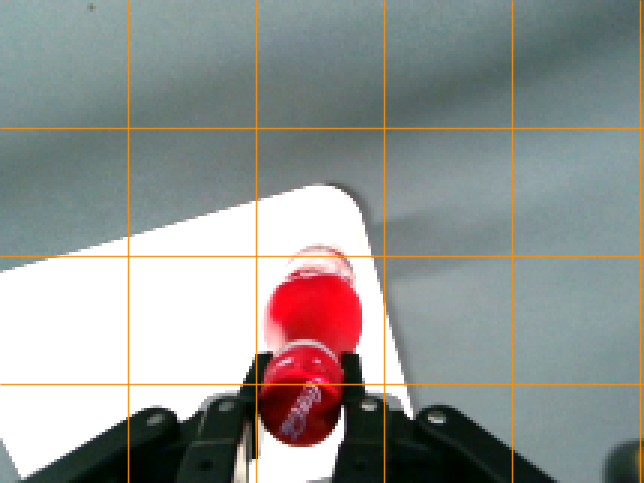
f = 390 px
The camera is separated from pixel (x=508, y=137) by 30.9cm.
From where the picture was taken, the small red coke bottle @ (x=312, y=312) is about 16.9cm away.
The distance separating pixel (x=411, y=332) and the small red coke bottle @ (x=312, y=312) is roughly 20.0cm.
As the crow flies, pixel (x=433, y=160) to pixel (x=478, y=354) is 17.9cm.
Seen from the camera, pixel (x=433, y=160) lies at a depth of 31.3cm.
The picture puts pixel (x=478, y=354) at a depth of 34.9cm.
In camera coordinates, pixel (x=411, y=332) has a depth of 34.5cm.
